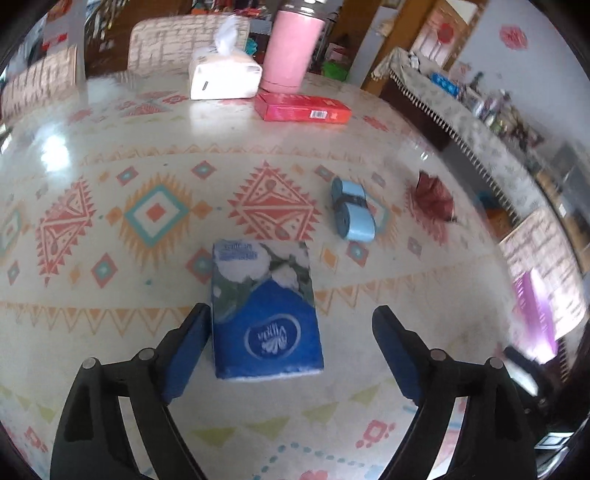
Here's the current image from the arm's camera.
What distance is there between the red carton at pixel (x=275, y=107) and the blue Vinda tissue pack at pixel (x=265, y=320)?
Close to 24.0 cm.
the blue Vinda tissue pack, width
Approximately 5.1 cm.
Which one's nearer, the white tissue box or the blue Vinda tissue pack?
It's the blue Vinda tissue pack.
distance from camera to the red carton?
It's roughly 23.5 cm from the lens.
Give me the range from the camera to the pink bottle.
About 26.1 cm from the camera.
